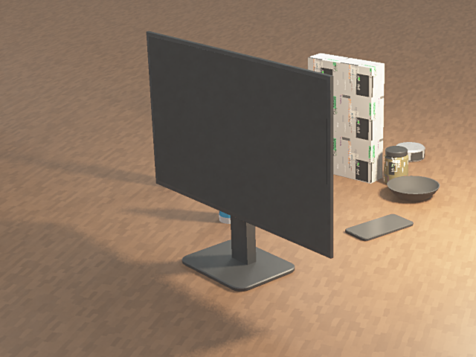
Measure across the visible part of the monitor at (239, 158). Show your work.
Actual size ≈ 49.4 cm
Endpoints: (239, 53), (241, 291)
Size in the image = √((241 - 239)² + (291 - 53)²) = 238 px
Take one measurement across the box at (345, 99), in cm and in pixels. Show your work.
Actual size ≈ 32.3 cm
Endpoints: (344, 176), (346, 57)
Size in the image = √((346 - 344)² + (176 - 57)²) = 119 px
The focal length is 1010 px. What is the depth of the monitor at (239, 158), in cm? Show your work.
Distance from the camera = focal length × actual size / size in the image = 1010 × 49.4 / 238 = 209.6 cm
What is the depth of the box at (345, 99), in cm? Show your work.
Distance from the camera = focal length × actual size / size in the image = 1010 × 32.3 / 119 = 274.1 cm
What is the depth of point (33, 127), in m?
3.283
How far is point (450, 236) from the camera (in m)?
2.348
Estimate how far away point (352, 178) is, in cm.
272.9
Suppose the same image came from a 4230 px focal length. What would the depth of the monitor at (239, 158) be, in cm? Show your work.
Distance from the camera = focal length × actual size / size in the image = 4230 × 49.4 / 238 = 878.0 cm
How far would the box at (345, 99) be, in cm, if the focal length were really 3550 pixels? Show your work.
Distance from the camera = focal length × actual size / size in the image = 3550 × 32.3 / 119 = 963.6 cm
